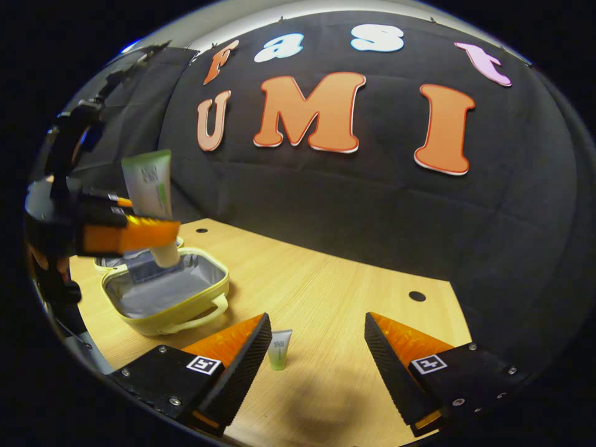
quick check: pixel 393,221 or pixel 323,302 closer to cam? pixel 323,302
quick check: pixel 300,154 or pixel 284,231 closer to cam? pixel 300,154
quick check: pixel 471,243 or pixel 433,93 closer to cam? pixel 433,93
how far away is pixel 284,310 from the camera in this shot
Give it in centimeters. 40.1
